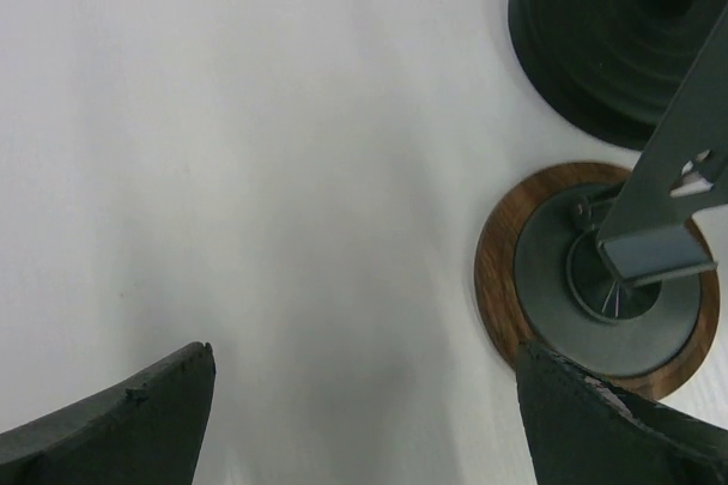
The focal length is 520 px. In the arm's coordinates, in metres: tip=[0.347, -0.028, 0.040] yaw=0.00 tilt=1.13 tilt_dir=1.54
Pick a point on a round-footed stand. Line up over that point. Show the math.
Round-footed stand: at (636, 334)
Where the gripper would land: (359, 364)
Offset right in the picture: about 0.097 m
Offset up in the picture: about 0.010 m
Picture right, in the arm's axes = (cos(yaw), sin(yaw)) = (cos(0.00), sin(0.00)) = (1.000, 0.000)
Picture up, in the arm's axes = (-sin(yaw), cos(yaw)) = (0.000, 1.000)
Move = offset right * picture right + offset up * picture up = 0.097 * (1.000, 0.000) + 0.010 * (0.000, 1.000) = (0.097, 0.010) m
New position = tip + move = (0.347, -0.028) + (0.097, 0.010) = (0.444, -0.018) m
Length of the move = sqrt(0.097^2 + 0.010^2) = 0.098 m
Already lined up (within 0.02 m)? 0.098 >= 0.02, so no
